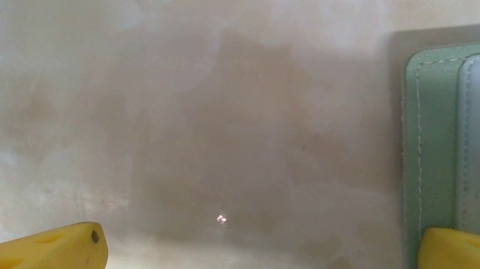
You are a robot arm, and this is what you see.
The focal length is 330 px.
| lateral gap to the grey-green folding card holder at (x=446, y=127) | right: 5 centimeters |
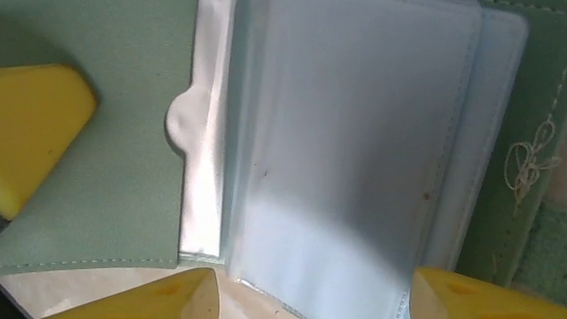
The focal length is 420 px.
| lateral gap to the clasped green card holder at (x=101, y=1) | left: 6 centimeters |
